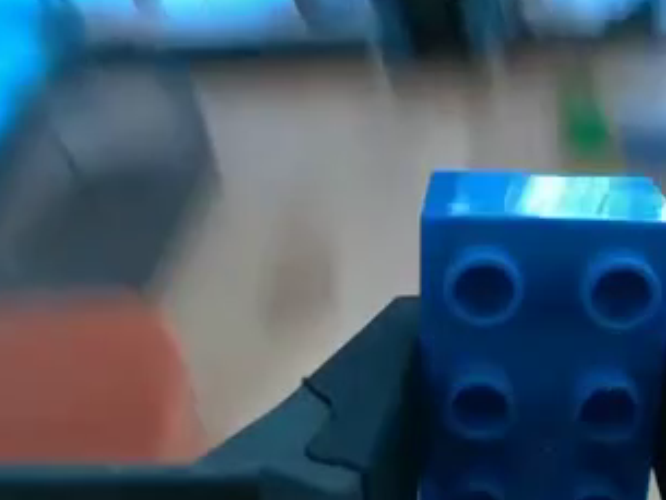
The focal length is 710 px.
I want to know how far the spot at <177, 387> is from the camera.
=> 33.7 cm.
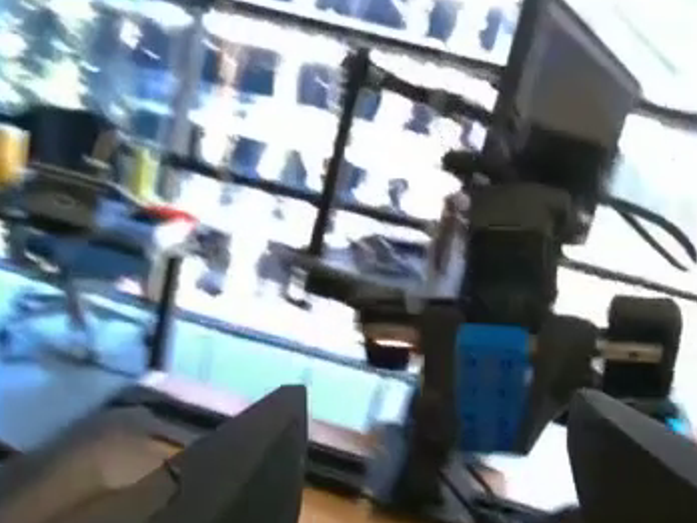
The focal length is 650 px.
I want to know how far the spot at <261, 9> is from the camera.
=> 349.6 cm.
